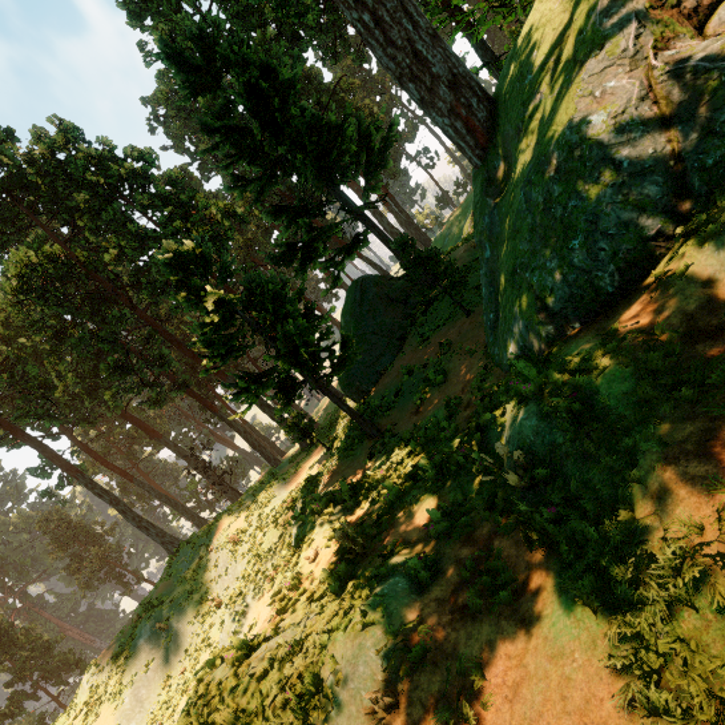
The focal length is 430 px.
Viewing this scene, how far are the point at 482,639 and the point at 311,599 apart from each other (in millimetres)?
5382

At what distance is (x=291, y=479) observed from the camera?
82.3 ft

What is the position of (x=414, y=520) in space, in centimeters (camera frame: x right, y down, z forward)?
(108, 325, 852)

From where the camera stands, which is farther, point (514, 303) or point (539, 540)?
point (514, 303)

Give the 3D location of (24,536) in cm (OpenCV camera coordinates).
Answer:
(-5605, 2932, 7340)

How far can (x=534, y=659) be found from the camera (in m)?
4.07

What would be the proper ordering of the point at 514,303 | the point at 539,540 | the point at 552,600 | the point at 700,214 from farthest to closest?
the point at 514,303 > the point at 700,214 > the point at 539,540 > the point at 552,600

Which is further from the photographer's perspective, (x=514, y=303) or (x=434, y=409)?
(x=434, y=409)

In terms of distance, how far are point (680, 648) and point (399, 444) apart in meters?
9.67

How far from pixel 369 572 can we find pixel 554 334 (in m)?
5.53

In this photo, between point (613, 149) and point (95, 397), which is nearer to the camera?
point (613, 149)

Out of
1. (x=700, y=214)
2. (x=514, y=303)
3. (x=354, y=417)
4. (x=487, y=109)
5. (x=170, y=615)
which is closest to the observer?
(x=700, y=214)

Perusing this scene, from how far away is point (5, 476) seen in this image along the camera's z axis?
83.0 metres

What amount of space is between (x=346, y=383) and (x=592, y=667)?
48.4 feet

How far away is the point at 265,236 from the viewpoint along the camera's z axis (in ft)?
153

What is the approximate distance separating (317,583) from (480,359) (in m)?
7.10

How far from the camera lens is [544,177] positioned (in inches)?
309

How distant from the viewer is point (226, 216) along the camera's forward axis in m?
27.0

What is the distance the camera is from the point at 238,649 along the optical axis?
8.19 meters

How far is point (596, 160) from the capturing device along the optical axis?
6.70 metres

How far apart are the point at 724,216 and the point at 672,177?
48.1 inches

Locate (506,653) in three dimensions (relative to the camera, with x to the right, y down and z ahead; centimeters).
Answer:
(158, 319, 443)

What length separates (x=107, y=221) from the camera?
2471 cm
